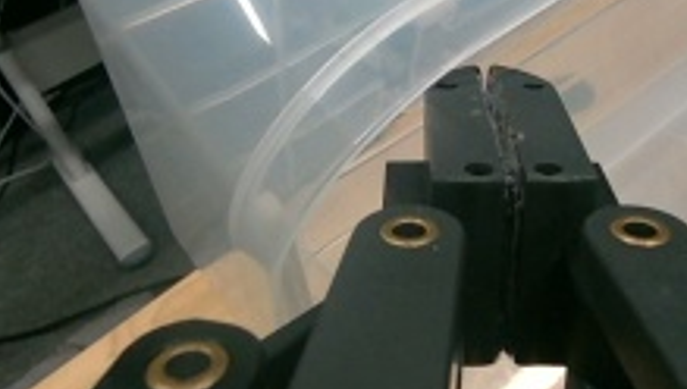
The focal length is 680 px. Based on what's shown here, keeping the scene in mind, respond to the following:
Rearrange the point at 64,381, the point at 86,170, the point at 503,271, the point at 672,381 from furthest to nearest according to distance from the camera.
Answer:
1. the point at 86,170
2. the point at 64,381
3. the point at 503,271
4. the point at 672,381

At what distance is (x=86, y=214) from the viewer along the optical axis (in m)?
1.62

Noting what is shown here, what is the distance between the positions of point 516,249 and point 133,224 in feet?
4.91

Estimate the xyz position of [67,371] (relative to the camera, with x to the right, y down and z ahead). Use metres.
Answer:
(-0.159, 0.102, 0.432)

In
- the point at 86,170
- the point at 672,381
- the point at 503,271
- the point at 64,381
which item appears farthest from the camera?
the point at 86,170

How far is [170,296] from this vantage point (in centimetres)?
45.7

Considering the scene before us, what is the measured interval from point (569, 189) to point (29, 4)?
1.84 metres

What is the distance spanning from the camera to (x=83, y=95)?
2018 mm

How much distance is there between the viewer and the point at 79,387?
1.383 feet

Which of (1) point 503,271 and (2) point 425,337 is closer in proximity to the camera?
(2) point 425,337

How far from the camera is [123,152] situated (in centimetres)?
176.3

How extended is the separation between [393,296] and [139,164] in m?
1.72

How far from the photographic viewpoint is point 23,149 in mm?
1867

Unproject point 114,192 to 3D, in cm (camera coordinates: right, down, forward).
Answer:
(-51.6, -0.8, 164.8)

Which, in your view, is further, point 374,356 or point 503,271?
point 503,271

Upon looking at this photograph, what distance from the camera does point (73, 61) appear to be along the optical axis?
158.9 centimetres

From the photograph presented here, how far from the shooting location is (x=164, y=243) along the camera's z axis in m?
1.49

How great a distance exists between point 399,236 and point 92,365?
1.296ft

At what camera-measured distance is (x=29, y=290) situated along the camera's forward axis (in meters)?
1.48

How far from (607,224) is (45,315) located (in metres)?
1.49

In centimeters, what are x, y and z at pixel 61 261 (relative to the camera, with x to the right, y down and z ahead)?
(-57.8, 13.5, 152.0)
